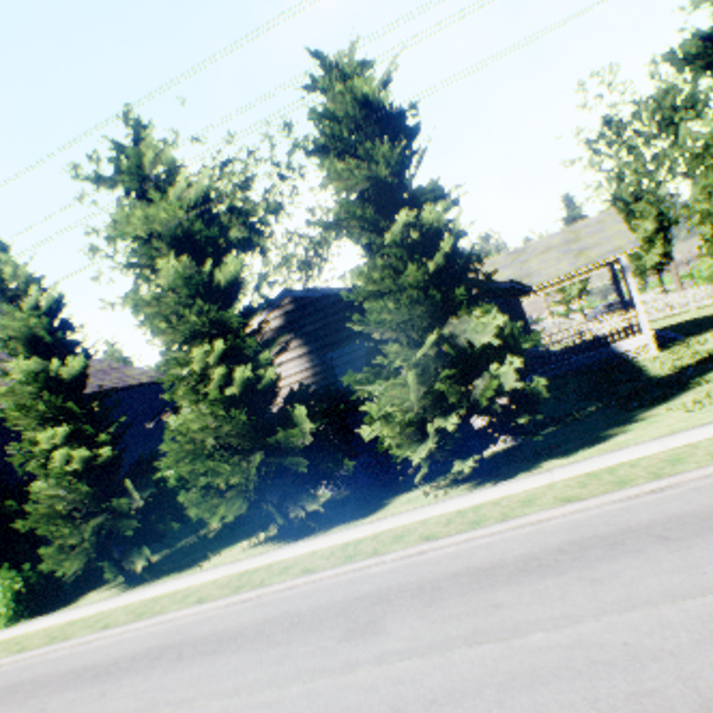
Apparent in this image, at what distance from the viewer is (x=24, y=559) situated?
2098 cm

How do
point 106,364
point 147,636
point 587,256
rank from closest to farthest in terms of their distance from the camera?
point 147,636 < point 587,256 < point 106,364

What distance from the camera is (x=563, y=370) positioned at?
95.9ft

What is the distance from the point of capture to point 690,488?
10572mm

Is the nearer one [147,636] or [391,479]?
[147,636]

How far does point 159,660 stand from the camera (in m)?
11.5

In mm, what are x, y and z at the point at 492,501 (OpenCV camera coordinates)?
(2781, 3006, 13798)

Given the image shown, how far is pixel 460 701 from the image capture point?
6528 millimetres

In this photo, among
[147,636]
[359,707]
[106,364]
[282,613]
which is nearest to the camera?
[359,707]

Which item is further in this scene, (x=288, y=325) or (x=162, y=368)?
(x=288, y=325)

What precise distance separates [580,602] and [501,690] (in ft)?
6.13

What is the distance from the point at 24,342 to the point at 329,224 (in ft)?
31.8

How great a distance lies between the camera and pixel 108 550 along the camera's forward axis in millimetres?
20428

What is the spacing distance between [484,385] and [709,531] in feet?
24.1

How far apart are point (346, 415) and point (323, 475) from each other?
357 cm

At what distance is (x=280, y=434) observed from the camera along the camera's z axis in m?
17.3

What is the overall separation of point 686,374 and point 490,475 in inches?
348

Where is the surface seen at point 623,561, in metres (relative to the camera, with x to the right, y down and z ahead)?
(3.43, 2.66, 8.59)

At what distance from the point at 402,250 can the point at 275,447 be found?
19.9ft

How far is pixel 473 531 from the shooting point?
12.1 metres

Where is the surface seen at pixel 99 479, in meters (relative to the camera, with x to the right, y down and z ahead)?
(-7.61, 3.73, 20.07)

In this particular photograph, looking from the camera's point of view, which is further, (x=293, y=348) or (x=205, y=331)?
(x=293, y=348)

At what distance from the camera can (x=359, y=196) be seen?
16459mm
